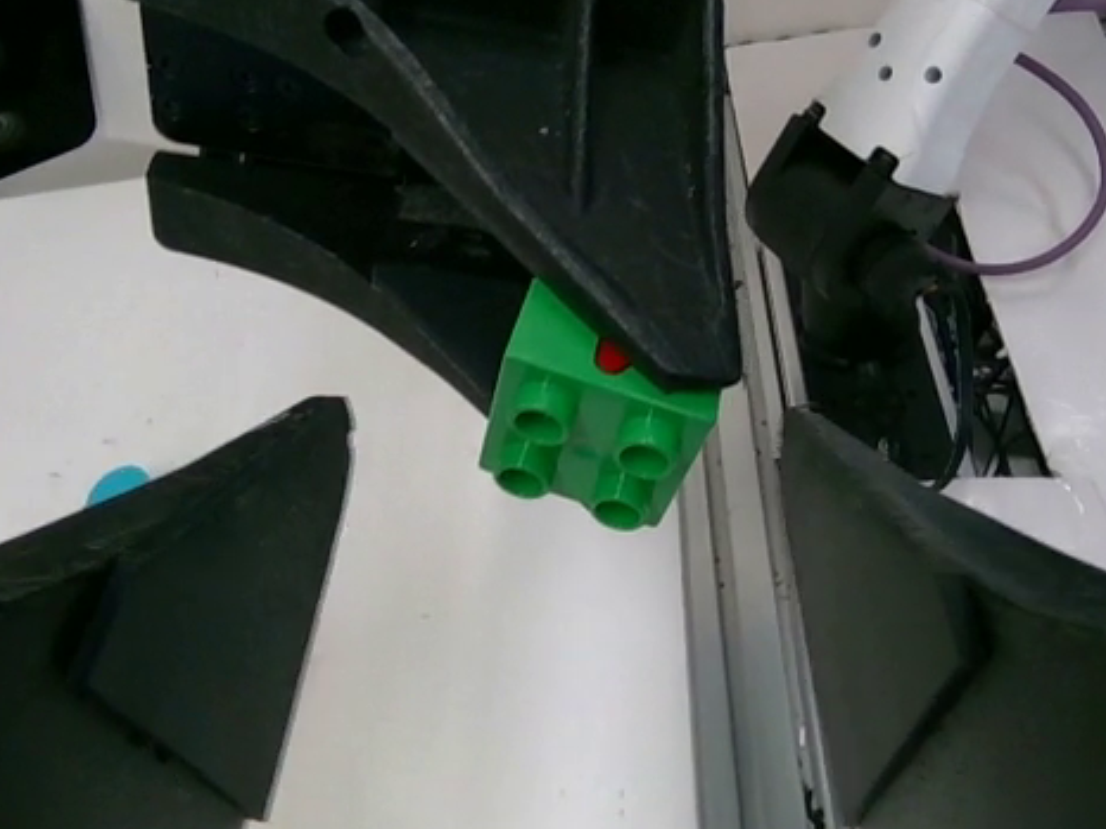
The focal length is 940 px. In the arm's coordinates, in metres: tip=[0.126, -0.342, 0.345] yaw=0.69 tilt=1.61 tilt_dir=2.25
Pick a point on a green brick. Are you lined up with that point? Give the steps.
Green brick: at (587, 435)
Going straight down, the gripper lands at: (557, 431)
Error right in the image ≈ 0.005 m
Error up in the image ≈ -0.004 m
Image right, in the arm's axes = (cos(yaw), sin(yaw)) = (cos(0.69), sin(0.69)) = (0.771, 0.637)
Image up, in the arm's axes = (-sin(yaw), cos(yaw)) = (-0.637, 0.771)
Move = error right · image right + error up · image up = 0.005 · (0.771, 0.637) + (-0.004) · (-0.637, 0.771) = (0.006, 0.000) m
New position = tip + move = (0.126, -0.342) + (0.006, 0.000) = (0.132, -0.342) m
Length of the move = √(0.006² + 0.000²) = 0.006 m
Lined up (within 0.02 m)? 0.006 < 0.02, so yes
